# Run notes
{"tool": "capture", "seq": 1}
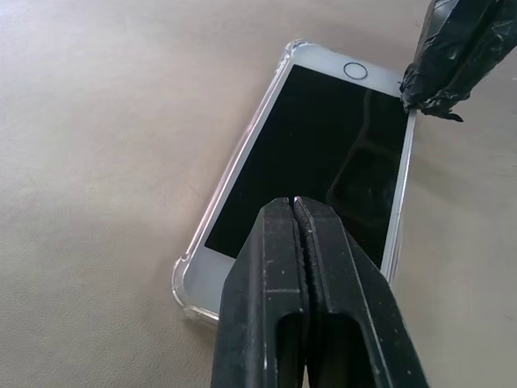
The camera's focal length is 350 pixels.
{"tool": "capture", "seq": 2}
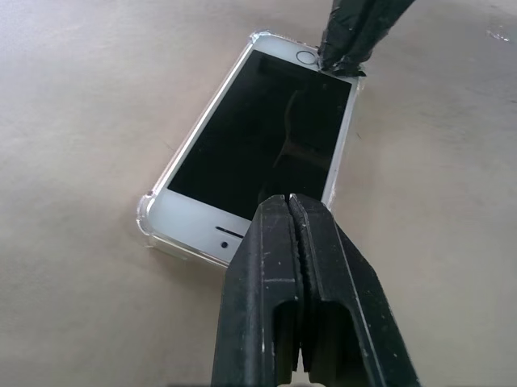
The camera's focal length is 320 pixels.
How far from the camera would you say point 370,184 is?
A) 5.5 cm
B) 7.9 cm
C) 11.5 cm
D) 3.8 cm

C)

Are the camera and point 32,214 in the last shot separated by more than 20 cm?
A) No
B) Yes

A)

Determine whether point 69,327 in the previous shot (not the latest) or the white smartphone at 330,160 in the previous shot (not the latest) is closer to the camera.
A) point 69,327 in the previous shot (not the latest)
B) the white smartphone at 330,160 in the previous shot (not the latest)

A)

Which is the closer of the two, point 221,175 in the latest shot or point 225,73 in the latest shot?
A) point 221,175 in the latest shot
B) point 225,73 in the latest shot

A)

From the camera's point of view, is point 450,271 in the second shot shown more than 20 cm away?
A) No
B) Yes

A)

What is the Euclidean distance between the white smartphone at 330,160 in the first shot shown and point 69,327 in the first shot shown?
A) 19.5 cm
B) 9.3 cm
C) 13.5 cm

B)

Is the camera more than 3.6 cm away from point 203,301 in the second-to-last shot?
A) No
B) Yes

B)

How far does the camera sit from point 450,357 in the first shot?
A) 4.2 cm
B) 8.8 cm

B)

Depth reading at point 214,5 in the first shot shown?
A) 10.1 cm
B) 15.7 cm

B)

